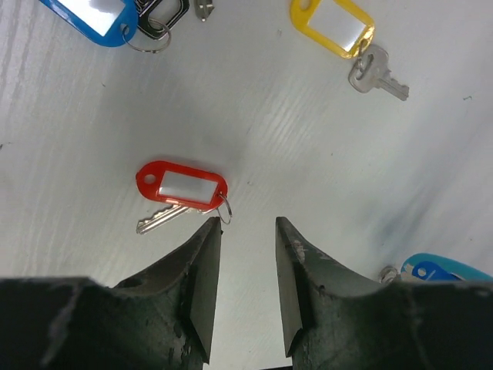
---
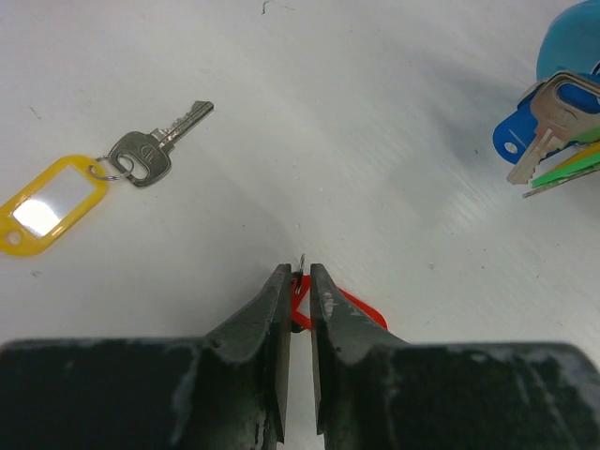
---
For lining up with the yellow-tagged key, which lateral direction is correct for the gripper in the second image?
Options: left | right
left
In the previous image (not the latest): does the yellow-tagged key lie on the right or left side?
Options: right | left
right
